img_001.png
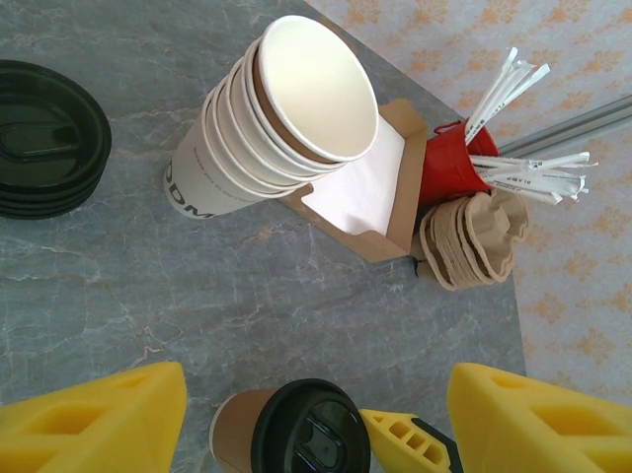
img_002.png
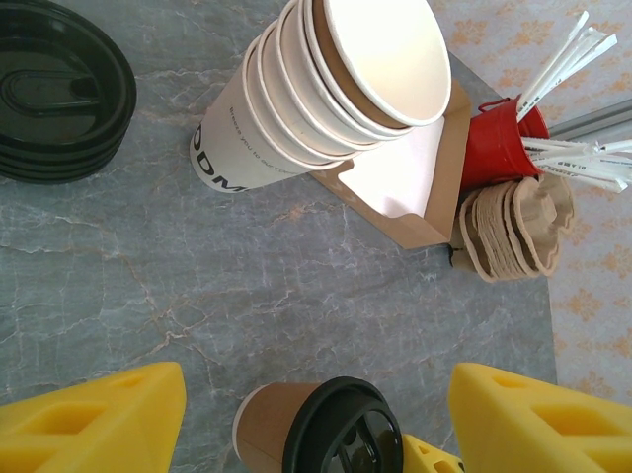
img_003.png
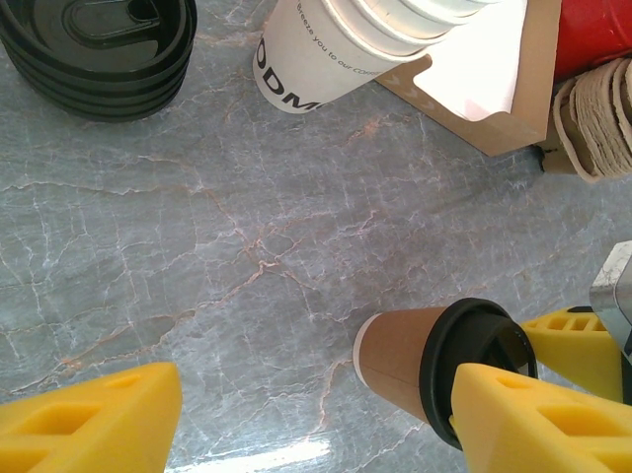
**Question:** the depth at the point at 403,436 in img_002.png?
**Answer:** around 24.3 cm

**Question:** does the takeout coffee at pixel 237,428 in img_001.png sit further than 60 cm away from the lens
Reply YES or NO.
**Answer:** NO

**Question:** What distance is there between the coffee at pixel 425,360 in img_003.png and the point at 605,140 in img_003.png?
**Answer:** around 31.0 cm

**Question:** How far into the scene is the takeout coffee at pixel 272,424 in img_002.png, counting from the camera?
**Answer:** around 24.6 cm

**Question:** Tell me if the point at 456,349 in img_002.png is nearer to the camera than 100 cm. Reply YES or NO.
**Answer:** YES

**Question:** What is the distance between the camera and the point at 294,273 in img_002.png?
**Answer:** around 34.2 cm

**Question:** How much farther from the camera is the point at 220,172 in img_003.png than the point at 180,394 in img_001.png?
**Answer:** 16.9 cm

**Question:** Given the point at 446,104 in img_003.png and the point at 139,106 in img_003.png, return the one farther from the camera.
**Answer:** the point at 446,104 in img_003.png

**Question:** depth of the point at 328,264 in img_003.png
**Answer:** around 29.4 cm

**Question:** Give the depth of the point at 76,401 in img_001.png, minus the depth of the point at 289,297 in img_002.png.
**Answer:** -26.4 cm

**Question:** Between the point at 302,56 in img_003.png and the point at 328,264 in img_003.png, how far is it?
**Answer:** around 14.5 cm

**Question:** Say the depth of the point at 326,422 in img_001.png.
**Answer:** around 24.9 cm

